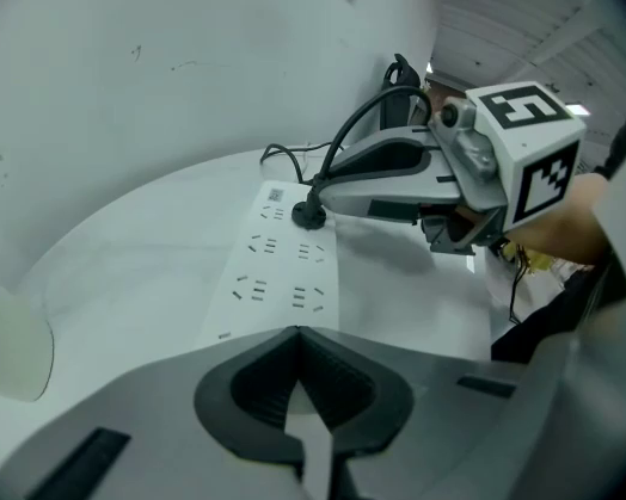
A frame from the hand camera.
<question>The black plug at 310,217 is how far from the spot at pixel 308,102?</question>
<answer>49.3 cm</answer>
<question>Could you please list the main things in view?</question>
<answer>Power strip, plug, cable, grippers, table, person's arm</answer>
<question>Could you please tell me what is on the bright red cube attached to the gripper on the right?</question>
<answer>The cube is white, with black square markers.</answer>
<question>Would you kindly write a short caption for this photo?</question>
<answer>A gripper holds a plug at a power strip on a white table.</answer>
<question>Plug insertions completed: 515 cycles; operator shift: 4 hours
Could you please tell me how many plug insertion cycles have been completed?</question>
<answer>515 plug insertion cycles have been completed.</answer>
